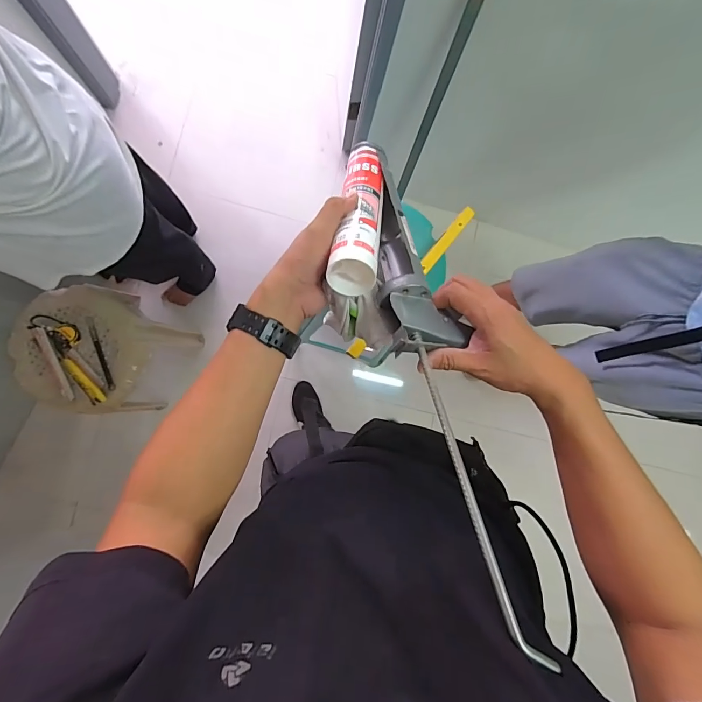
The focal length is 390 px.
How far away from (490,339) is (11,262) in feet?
2.707

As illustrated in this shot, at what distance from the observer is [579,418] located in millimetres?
349

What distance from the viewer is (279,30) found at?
61.96 inches

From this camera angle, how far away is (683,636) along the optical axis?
290mm

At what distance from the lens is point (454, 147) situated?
1.158m

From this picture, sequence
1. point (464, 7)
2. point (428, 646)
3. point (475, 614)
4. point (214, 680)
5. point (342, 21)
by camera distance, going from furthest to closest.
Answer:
point (342, 21)
point (464, 7)
point (475, 614)
point (428, 646)
point (214, 680)

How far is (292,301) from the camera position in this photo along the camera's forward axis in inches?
15.18

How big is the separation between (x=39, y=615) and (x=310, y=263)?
12.56 inches

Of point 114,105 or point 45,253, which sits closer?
point 45,253

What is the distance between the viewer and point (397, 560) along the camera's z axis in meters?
0.318

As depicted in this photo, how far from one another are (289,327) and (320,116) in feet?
5.628

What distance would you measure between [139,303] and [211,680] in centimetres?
142.0

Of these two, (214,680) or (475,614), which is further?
(475,614)

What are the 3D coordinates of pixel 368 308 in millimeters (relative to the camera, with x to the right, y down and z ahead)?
(18, -45, 406)

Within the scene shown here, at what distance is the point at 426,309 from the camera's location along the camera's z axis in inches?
15.15

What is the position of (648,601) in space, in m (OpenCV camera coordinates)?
(0.242, 0.203, 0.312)

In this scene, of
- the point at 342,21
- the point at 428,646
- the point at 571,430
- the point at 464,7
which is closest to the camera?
the point at 428,646

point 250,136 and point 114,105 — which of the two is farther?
point 250,136

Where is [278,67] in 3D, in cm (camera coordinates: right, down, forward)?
(-31.5, -122.2, 166.1)

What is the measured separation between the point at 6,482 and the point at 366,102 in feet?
5.473

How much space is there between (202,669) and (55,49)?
61.16 inches

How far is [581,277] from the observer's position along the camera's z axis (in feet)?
2.874

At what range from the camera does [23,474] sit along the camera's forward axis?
1347 mm
